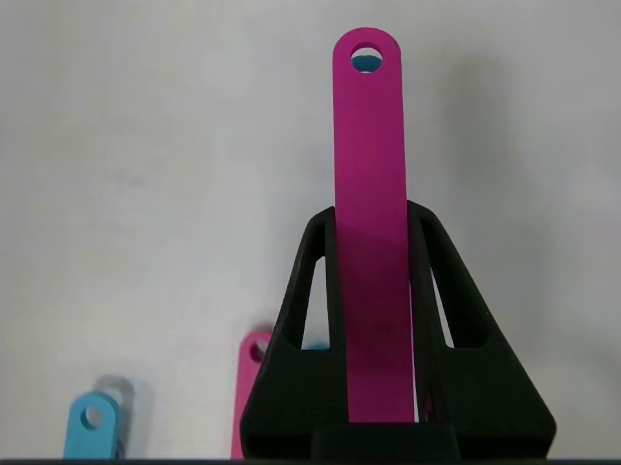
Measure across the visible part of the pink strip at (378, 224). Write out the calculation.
Real span ≈ 2.0 cm
Edges: (335, 226), (407, 223)
Span in the image = √((407 - 335)² + (226 - 223)²) = 72 px
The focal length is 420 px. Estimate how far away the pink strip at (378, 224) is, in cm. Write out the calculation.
Depth = focal length × real span / span in the image = 420 × 2.0 / 72 = 11.7 cm
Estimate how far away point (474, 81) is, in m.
0.173
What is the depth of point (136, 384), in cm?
18.0
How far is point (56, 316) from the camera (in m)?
0.185
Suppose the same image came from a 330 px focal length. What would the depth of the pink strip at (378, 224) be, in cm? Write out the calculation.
Depth = focal length × real span / span in the image = 330 × 2.0 / 72 = 9.2 cm
